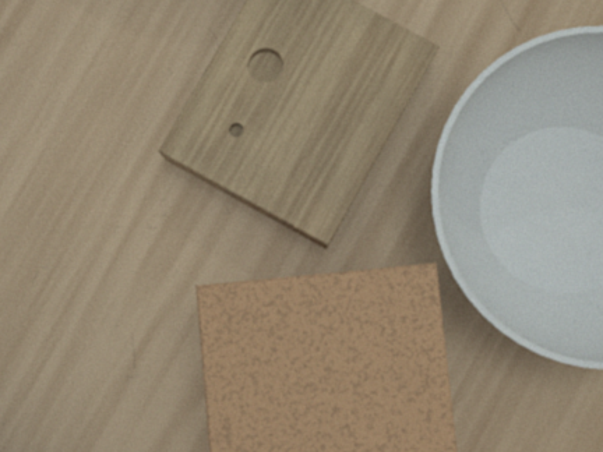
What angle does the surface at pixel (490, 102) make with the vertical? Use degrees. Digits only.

37

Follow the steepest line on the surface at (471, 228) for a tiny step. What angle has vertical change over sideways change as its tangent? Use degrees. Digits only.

41

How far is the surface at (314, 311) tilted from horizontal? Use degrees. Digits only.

0

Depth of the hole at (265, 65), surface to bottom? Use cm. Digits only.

0.4

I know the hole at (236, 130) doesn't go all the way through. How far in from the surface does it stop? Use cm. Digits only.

0.4

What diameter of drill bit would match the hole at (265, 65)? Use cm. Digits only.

1.5

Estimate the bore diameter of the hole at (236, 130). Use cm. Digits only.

0.6

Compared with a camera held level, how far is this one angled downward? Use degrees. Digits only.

82

